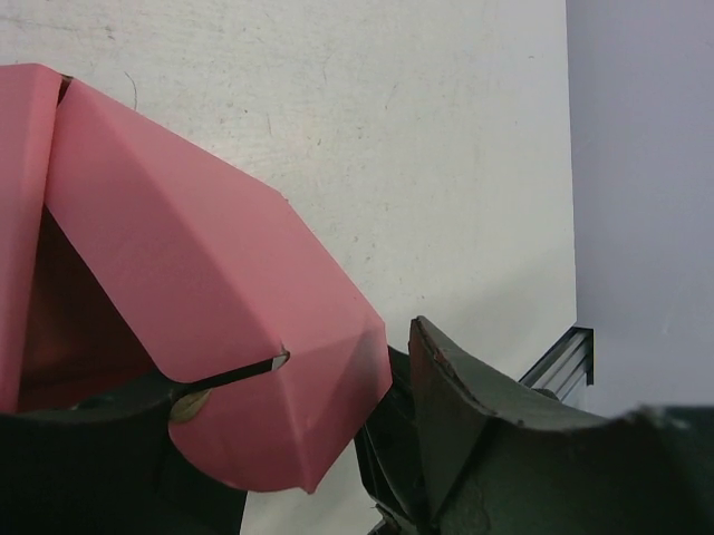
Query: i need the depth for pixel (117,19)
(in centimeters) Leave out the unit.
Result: 17.4
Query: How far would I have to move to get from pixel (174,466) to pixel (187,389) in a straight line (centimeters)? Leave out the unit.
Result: 1.5
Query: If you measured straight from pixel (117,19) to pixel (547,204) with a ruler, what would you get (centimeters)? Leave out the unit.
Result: 48.3
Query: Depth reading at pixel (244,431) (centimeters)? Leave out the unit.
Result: 9.0
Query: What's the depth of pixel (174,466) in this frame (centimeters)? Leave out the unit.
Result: 7.3
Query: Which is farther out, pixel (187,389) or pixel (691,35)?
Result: pixel (691,35)
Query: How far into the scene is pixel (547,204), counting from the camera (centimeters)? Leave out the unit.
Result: 52.8
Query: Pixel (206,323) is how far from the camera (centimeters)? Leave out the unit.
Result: 9.3
